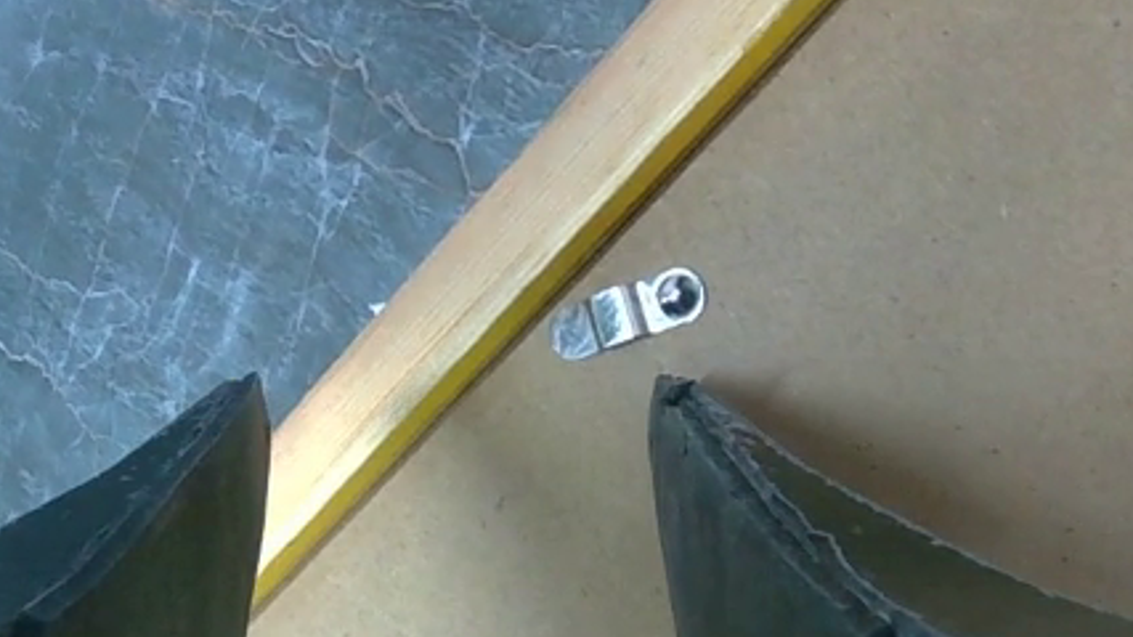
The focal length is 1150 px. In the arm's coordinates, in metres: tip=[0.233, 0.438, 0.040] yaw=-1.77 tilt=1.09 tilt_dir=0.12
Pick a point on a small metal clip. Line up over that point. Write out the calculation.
Small metal clip: at (632, 314)
Where the gripper would land: (530, 403)
Gap right in the image ≈ 0.017 m
Gap up in the image ≈ 0.013 m
Image right, in the arm's axes = (cos(yaw), sin(yaw)) = (cos(-1.77), sin(-1.77)) = (-0.198, -0.980)
Image up, in the arm's axes = (-sin(yaw), cos(yaw)) = (0.980, -0.198)
Move = gap right × image right + gap up × image up = 0.017 × (-0.198, -0.980) + 0.013 × (0.980, -0.198) = (0.009, -0.019) m
New position = tip + move = (0.233, 0.438) + (0.009, -0.019) = (0.242, 0.419) m
Distance to move = √(0.009² + (-0.019)²) = 0.021 m
Lined up already (within 0.02 m)? 0.021 ≥ 0.02, so no
